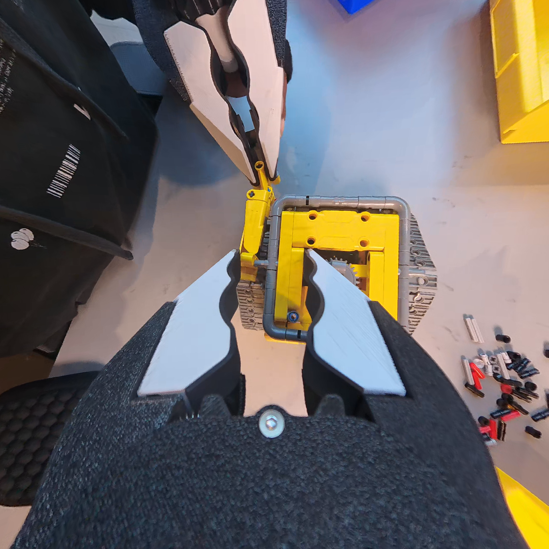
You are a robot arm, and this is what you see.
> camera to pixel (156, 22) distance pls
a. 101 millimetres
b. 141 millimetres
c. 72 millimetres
b
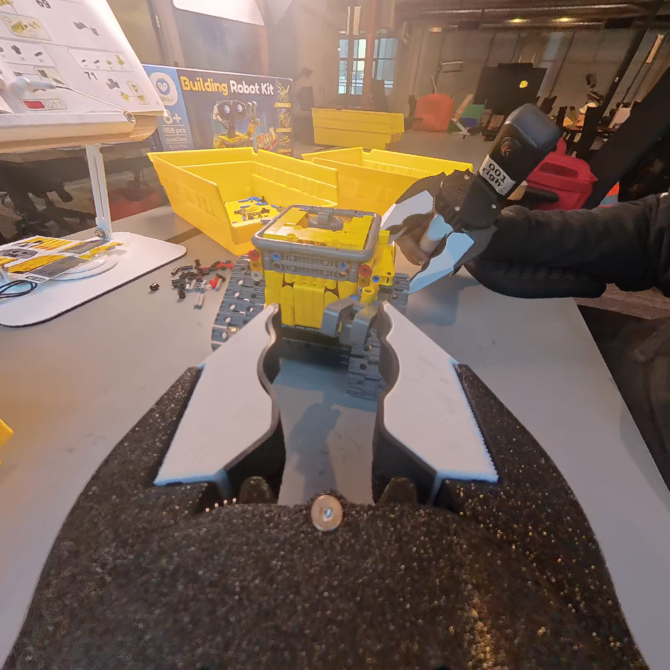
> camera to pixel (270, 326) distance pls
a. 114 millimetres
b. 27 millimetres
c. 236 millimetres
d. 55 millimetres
a
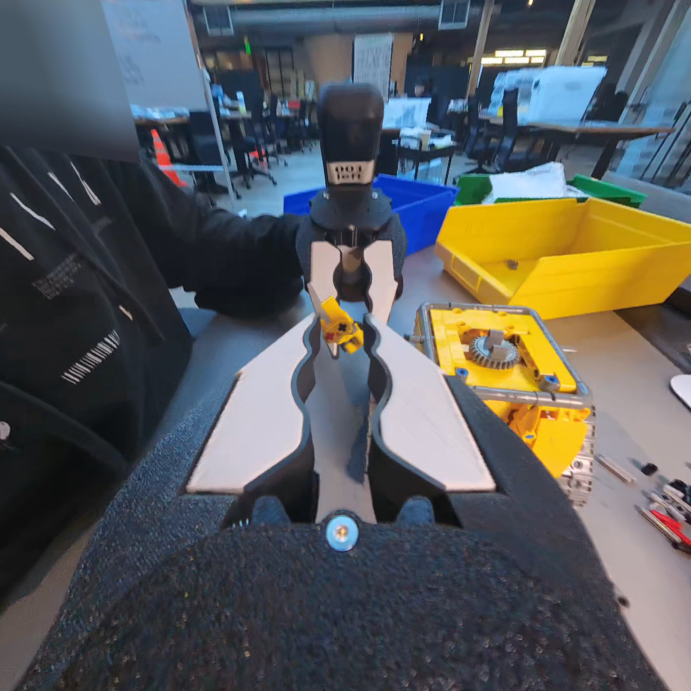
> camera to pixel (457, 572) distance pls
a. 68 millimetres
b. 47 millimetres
b
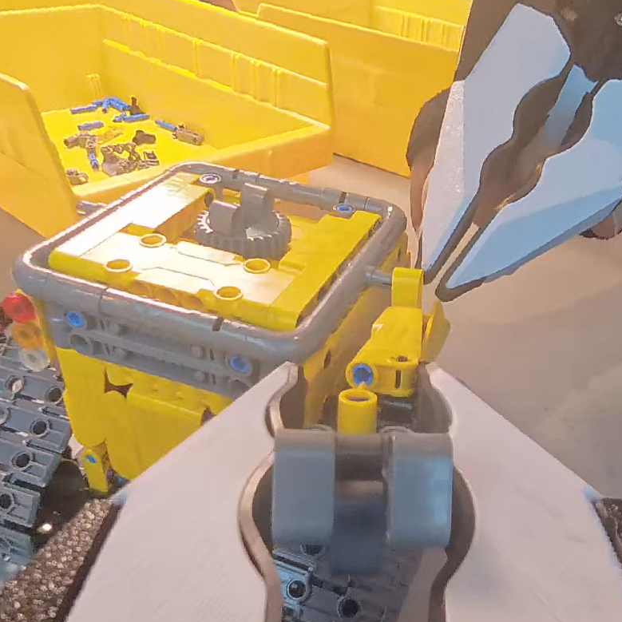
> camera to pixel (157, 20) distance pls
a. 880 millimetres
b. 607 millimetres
b
